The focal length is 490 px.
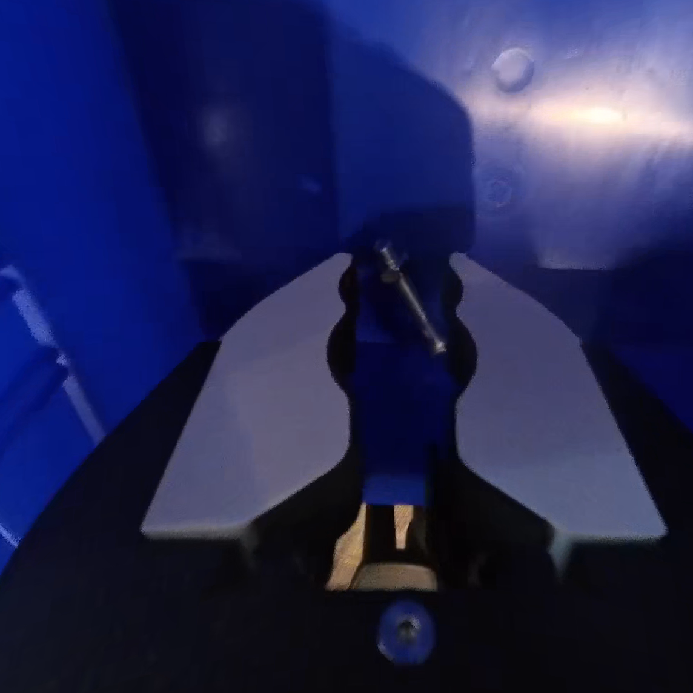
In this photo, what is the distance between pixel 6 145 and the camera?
92 millimetres

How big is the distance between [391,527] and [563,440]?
0.755 ft

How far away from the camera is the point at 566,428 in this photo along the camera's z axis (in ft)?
0.249

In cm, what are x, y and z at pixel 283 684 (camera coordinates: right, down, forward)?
(-0.5, 3.1, 5.1)

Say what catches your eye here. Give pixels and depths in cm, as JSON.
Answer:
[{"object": "slim metal bolt", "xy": [411, 294], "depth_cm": 14.3}]

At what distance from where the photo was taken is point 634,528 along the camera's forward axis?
0.205 ft

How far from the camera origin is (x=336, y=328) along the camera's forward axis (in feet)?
0.327

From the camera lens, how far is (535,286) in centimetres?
14.7

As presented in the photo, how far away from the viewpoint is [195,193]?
139 millimetres

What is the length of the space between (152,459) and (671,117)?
13.6cm

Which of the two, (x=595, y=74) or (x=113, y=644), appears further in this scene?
(x=595, y=74)

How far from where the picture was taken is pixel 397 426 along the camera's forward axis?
0.468 ft

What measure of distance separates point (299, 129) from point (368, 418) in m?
0.082

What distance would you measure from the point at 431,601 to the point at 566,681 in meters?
0.014

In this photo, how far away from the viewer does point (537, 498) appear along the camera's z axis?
0.220 ft

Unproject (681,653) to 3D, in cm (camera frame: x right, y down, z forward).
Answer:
(3.4, 3.0, 4.9)
